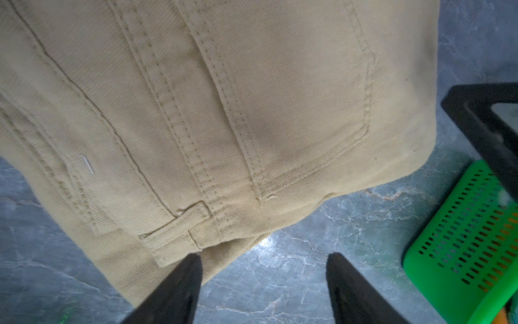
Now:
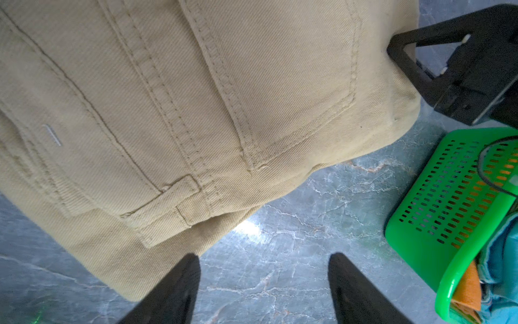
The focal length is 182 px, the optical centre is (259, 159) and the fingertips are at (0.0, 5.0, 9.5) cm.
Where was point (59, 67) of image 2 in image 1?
[98, 108]
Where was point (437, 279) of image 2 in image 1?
[462, 321]
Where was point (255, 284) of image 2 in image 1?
[263, 307]
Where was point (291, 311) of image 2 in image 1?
out of view
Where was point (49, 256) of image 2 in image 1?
[78, 266]
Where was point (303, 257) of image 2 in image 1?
[313, 284]
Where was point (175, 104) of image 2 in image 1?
[192, 138]
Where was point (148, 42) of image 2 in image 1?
[172, 86]
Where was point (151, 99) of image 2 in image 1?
[171, 134]
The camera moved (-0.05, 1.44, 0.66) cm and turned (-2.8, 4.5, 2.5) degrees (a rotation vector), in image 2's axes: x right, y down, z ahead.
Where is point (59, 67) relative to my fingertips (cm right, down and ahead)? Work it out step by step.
Match in image 1: (98, 108)
Lens distortion: small
With the camera's turn undone = (98, 108) rotated by (2.8, -4.5, -2.5) degrees = (65, 102)
Disparity in y = 102 - 67 = 35 px
Pixels from centre = 102 - 159 = -57 px
Depth = (focal length · move down - pixels from centre · move ahead) / disparity = (182 · 1.44 - (-57) · 0.66) / 35 = (262.08 - (-37.62)) / 35 = 299.7 / 35 = 8.6 cm
Right of the camera ≈ -9.5 cm
Down from the camera ≈ -4.1 cm
From the fingertips = (right, down, depth) - fingertips = (-9.5, -4.1, 8.6) - (0.0, 5.0, 9.5) = (-9.5, -9.1, -0.9) cm
Between the fingers? no
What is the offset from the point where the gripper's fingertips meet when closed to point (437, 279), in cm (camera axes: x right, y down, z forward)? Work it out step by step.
Match in image 1: (462, 321)
Lens distortion: small
With the camera's turn undone = (462, 321) rotated by (2.8, -4.5, -2.5) degrees = (432, 287)
Disparity in y = 287 - 279 = 8 px, too small to triangulate
Estimated depth ≈ 21.0 cm
Right of the camera ≈ 20.7 cm
Down from the camera ≈ 13.0 cm
From the fingertips = (right, down, depth) - fingertips = (20.7, 13.0, 21.0) - (0.0, 5.0, 9.5) = (20.7, 8.0, 11.5) cm
Between the fingers? no
